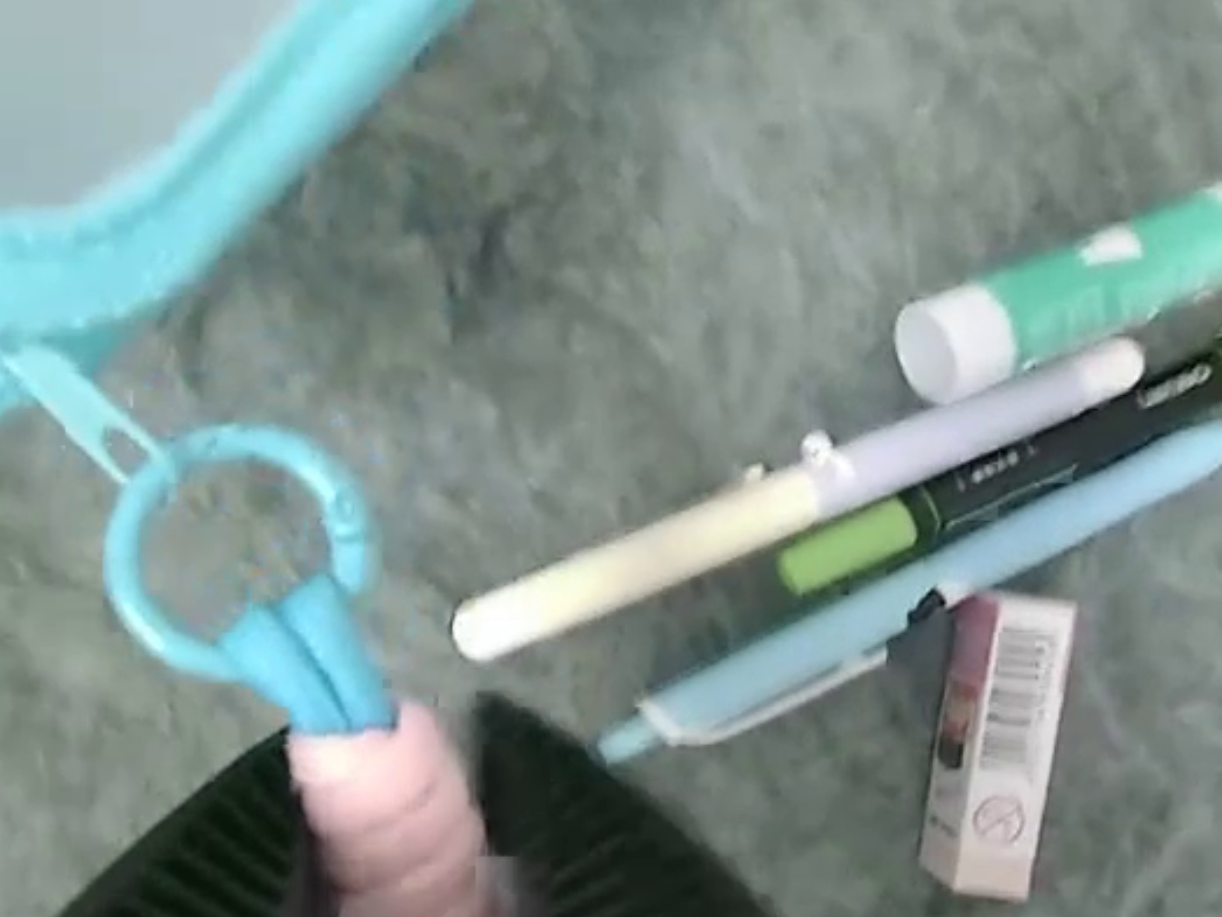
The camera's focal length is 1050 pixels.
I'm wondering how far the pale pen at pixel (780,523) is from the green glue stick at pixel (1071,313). It comes to 6.4 cm.
